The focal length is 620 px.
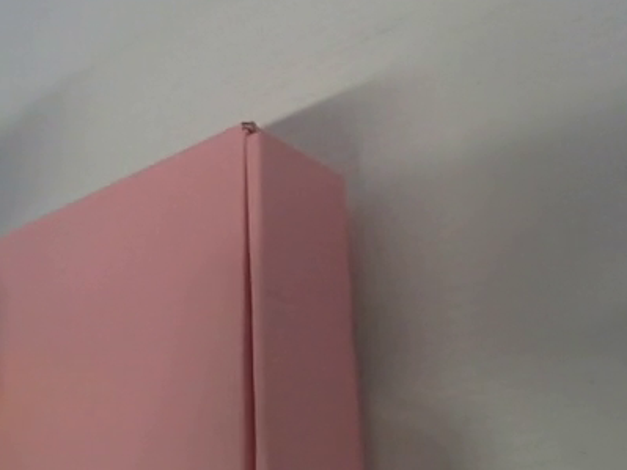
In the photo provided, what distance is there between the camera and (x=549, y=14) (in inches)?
7.11

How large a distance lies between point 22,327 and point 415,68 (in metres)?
0.15

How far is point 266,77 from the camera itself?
0.24m

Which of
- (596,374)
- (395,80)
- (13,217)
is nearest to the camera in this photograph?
(596,374)

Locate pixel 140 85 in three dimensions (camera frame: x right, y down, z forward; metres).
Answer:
(-0.078, -0.067, 0.291)

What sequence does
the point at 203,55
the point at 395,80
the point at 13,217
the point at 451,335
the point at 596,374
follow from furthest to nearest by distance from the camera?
1. the point at 13,217
2. the point at 203,55
3. the point at 395,80
4. the point at 451,335
5. the point at 596,374

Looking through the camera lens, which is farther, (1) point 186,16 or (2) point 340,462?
(1) point 186,16

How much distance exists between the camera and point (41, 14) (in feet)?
1.20

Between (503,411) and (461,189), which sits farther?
(461,189)

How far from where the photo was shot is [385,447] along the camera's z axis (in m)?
0.17

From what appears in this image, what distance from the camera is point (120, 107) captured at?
29.6 centimetres

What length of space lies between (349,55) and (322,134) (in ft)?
0.10

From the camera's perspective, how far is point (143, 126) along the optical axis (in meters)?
0.28

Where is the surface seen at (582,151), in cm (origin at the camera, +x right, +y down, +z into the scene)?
(7.3, -2.3, 16.3)

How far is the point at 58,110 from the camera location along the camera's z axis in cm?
32.8

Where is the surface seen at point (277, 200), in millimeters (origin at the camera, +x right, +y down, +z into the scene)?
(-9, -9, 158)

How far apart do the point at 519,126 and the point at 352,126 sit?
0.06 meters

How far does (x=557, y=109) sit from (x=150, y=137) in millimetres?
175

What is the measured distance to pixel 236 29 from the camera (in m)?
0.26

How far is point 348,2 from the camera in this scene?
0.754 ft

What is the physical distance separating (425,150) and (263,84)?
0.08 metres

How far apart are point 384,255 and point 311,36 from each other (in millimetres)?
95

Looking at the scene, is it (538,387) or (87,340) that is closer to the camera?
(538,387)
